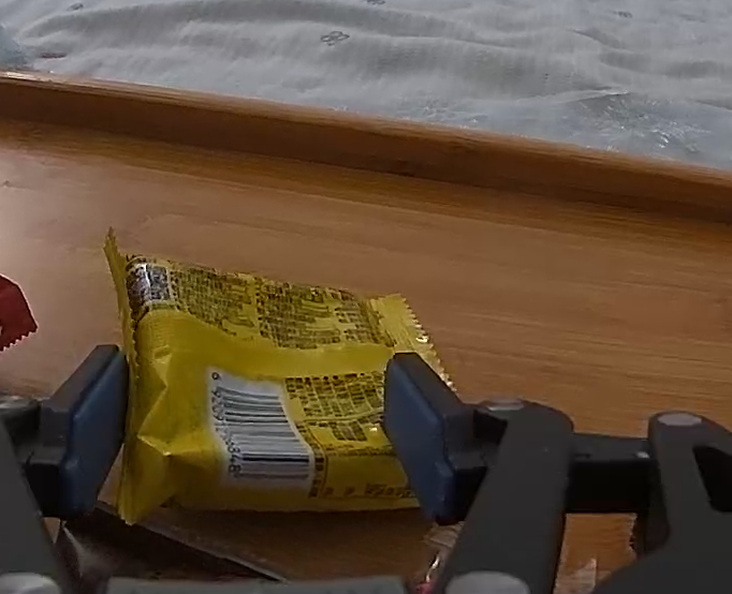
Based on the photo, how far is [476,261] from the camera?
24.1cm

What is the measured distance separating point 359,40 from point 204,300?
0.228 meters

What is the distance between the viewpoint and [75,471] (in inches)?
3.72

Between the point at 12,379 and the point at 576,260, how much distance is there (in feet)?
0.551

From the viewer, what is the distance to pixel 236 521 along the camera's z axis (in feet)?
0.514

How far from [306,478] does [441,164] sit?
0.488ft

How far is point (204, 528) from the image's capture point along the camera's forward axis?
0.152 m

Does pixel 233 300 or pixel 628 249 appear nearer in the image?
pixel 233 300

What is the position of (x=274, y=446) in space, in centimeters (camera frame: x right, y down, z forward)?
(-1.6, 2.8, 14.7)

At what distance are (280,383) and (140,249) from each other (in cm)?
8.3

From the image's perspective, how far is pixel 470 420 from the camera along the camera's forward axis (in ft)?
0.346

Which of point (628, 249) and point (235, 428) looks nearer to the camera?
point (235, 428)

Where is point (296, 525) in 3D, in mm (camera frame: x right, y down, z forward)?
(-13, 47, 160)

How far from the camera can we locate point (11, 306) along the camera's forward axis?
0.581 feet

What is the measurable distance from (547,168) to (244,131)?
106 mm

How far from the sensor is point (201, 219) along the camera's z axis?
0.243m

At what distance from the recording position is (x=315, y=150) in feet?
0.889

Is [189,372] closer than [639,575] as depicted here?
No

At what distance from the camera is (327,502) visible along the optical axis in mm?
152

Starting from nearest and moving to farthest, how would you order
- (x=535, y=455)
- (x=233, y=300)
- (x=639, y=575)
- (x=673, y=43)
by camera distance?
(x=639, y=575)
(x=535, y=455)
(x=233, y=300)
(x=673, y=43)

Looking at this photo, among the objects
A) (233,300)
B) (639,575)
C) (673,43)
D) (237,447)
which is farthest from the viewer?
(673,43)

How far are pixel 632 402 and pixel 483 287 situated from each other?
56 millimetres

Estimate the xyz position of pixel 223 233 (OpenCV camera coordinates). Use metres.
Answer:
(-0.043, -0.019, 0.239)
